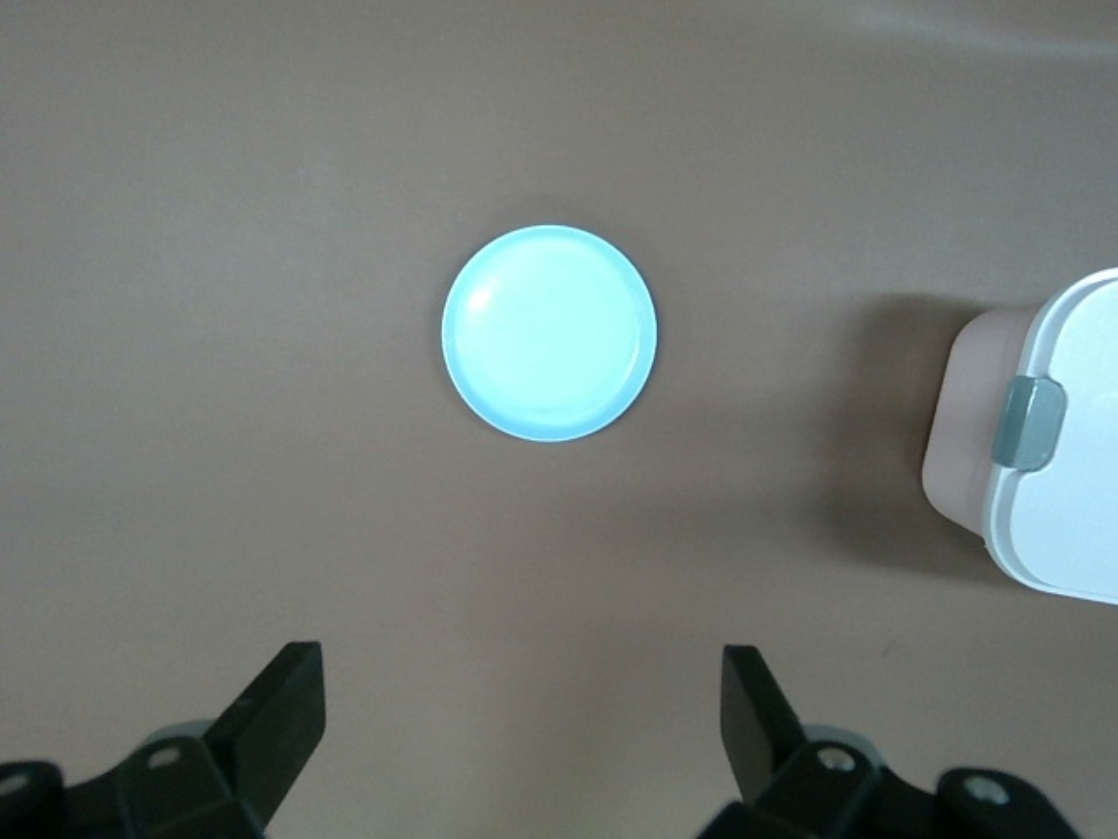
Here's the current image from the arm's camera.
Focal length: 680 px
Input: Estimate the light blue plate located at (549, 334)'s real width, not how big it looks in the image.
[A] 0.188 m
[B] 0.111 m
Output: A
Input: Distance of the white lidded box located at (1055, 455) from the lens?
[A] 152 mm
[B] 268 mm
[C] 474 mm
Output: C
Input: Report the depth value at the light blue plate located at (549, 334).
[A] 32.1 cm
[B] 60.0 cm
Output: B
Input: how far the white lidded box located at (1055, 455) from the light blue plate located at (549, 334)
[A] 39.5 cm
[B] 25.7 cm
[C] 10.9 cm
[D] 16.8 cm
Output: A
